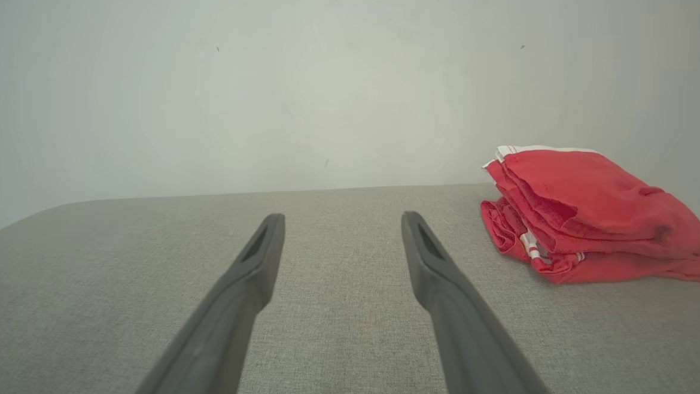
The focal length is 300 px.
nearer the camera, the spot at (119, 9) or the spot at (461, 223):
The spot at (461, 223)
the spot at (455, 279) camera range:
8 centimetres
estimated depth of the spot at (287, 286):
28 centimetres
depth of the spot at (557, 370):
19 centimetres
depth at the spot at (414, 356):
21 centimetres
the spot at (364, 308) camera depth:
25 centimetres
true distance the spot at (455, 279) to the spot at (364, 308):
18 centimetres
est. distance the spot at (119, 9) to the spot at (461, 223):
75 centimetres
